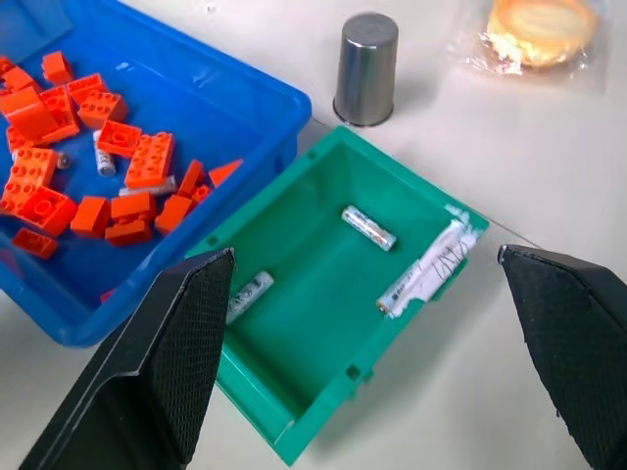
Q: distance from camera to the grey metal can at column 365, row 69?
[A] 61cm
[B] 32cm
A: [B]
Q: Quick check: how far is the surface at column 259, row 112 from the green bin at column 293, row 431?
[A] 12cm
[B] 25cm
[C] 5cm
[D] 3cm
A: [B]
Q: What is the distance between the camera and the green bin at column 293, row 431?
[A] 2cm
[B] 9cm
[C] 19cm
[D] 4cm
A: [C]
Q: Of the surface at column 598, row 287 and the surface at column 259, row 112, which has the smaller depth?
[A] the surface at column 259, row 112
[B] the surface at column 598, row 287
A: [B]
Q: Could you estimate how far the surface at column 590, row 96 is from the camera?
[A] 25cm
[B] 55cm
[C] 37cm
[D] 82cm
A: [C]
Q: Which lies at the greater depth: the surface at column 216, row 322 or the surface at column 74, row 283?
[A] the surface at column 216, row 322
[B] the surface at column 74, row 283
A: [B]
